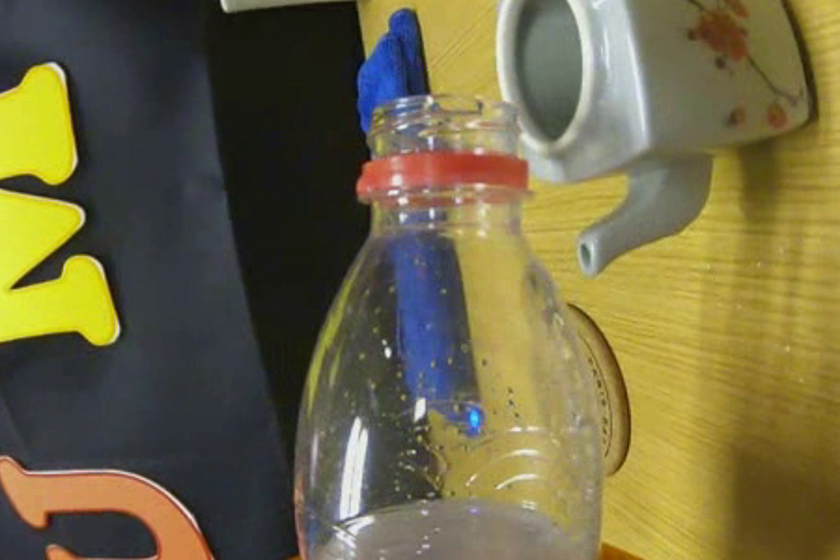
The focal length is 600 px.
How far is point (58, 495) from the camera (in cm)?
58.5
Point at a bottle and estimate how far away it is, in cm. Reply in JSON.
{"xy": [448, 437], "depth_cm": 9.2}
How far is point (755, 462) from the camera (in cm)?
19.7
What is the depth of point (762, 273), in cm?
18.0
